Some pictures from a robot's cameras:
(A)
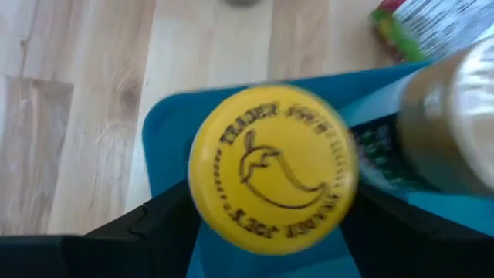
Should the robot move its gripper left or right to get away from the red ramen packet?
left
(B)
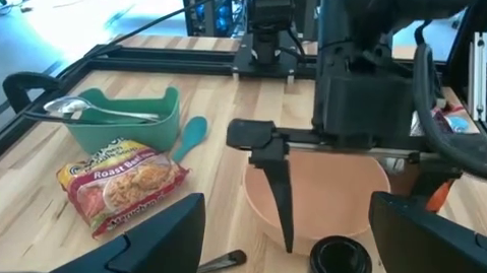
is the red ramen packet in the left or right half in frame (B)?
left
